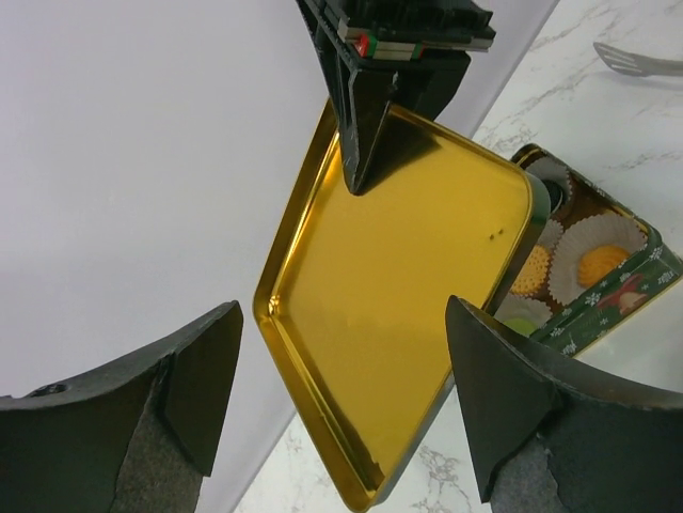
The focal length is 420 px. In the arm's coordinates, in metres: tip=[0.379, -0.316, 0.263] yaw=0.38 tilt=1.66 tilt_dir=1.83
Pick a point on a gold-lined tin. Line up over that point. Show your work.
Gold-lined tin: at (364, 269)
Where the gripper would land: (654, 474)
Offset right in the picture ≈ -0.032 m
Offset up in the picture ≈ 0.074 m
Picture right, in the arm's axes = (cos(yaw), sin(yaw)) = (cos(0.38), sin(0.38)) = (0.929, 0.371)
Picture up, in the arm's axes = (-sin(yaw), cos(yaw)) = (-0.371, 0.929)
Move = offset right · picture right + offset up · picture up = -0.032 · (0.929, 0.371) + 0.074 · (-0.371, 0.929) = (-0.057, 0.057) m
Goal = tip + move = (0.379, -0.316) + (-0.057, 0.057) = (0.322, -0.259) m
Distance to move = √((-0.057)² + 0.057²) = 0.081 m
Lined up before the move (within 0.02 m)? 0.081 ≥ 0.02, so no
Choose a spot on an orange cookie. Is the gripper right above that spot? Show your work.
Orange cookie: at (603, 259)
Where the gripper would land: (654, 474)
Offset right in the picture ≈ 0.046 m (as if seen from straight overhead; perspective puts the point's pixel left of the landing spot)
Offset up in the picture ≈ 0.140 m
Picture right, in the arm's axes = (cos(yaw), sin(yaw)) = (cos(0.38), sin(0.38)) = (0.929, 0.371)
Picture up, in the arm's axes = (-sin(yaw), cos(yaw)) = (-0.371, 0.929)
Move = offset right · picture right + offset up · picture up = 0.046 · (0.929, 0.371) + 0.140 · (-0.371, 0.929) = (-0.009, 0.147) m
Goal = tip + move = (0.379, -0.316) + (-0.009, 0.147) = (0.370, -0.169) m
Distance to move = √((-0.009)² + 0.147²) = 0.147 m
Lined up (within 0.02 m)? 0.147 ≥ 0.02, so no
